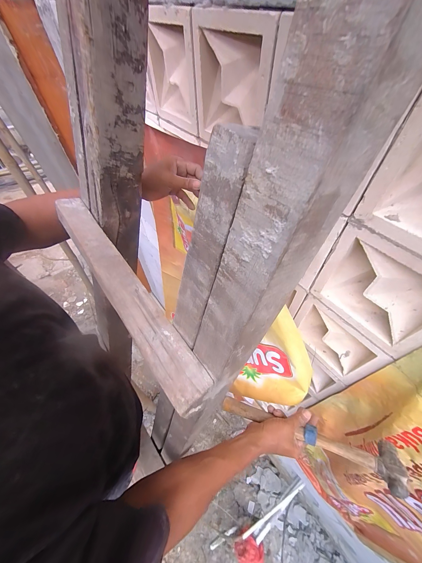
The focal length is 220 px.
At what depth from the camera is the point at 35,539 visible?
121 millimetres

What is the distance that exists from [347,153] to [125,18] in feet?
0.969

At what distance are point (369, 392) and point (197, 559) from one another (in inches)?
78.14

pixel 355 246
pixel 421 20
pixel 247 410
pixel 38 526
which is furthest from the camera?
pixel 247 410

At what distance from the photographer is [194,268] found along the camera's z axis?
0.608 feet

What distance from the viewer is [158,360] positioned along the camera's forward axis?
0.735ft

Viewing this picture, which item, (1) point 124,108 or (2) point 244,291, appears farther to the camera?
(1) point 124,108

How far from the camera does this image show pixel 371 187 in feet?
0.989

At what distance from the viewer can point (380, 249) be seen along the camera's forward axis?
33.4cm

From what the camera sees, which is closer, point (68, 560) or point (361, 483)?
point (68, 560)

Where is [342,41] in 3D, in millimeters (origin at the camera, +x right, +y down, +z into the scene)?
(44, -80, 75)

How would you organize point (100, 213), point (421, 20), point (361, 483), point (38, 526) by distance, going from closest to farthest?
point (421, 20)
point (38, 526)
point (100, 213)
point (361, 483)

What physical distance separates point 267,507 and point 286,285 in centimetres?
217.9

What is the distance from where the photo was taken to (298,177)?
99 millimetres

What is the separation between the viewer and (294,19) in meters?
0.083

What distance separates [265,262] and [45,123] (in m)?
2.590

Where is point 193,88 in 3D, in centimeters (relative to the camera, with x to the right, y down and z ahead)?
(-3.6, -40.1, 46.8)

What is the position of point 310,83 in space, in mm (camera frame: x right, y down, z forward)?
(38, -75, 85)

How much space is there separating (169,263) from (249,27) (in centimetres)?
86.6

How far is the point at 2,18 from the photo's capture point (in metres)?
0.951

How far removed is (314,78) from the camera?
0.084 m

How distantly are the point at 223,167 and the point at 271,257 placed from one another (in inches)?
2.42

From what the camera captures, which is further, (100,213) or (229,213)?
(100,213)
